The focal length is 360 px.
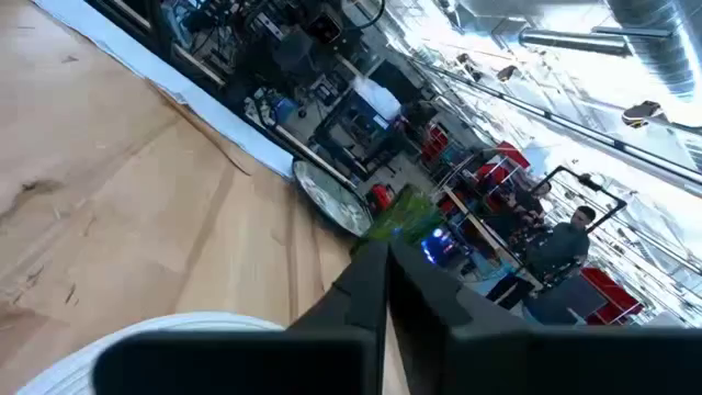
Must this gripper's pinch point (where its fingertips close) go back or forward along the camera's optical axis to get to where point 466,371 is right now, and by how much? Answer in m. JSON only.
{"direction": "back", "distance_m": 0.058}

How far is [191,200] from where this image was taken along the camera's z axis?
0.394 meters

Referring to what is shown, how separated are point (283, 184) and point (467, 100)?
4.601 metres

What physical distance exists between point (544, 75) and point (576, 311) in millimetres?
2683

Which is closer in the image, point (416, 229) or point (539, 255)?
point (416, 229)

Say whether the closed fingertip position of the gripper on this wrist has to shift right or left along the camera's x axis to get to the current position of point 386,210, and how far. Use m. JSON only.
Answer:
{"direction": "right", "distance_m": 0.055}

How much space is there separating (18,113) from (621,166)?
16.151ft

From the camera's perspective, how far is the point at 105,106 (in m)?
0.409

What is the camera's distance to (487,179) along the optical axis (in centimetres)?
405.5

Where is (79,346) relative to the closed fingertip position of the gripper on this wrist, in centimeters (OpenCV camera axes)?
(-16.7, 6.9, 9.7)

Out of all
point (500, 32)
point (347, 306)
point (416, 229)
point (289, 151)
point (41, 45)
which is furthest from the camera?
point (500, 32)

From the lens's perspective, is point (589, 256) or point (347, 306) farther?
point (589, 256)

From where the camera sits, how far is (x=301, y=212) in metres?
0.592

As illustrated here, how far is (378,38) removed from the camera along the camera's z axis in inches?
169.91

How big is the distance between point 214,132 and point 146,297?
0.371 metres

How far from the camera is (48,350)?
7.62 inches

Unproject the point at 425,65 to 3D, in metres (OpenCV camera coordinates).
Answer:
(1.017, -1.722, 4.633)

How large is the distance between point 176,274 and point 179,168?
0.170 m

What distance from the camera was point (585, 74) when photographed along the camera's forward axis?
3.834 metres

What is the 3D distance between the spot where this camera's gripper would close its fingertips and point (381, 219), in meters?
0.487

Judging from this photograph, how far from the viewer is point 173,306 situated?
27.3cm

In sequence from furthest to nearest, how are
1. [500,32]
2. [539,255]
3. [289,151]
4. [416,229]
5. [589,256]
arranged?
[500,32] → [589,256] → [539,255] → [289,151] → [416,229]

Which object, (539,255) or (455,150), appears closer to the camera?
(539,255)

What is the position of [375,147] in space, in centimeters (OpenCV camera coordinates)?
(33.4, -58.2, 418.3)

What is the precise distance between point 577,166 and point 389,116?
2.317 metres

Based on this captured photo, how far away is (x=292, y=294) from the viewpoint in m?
0.400

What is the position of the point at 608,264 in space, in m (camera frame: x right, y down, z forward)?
(2.795, 0.726, 3.771)
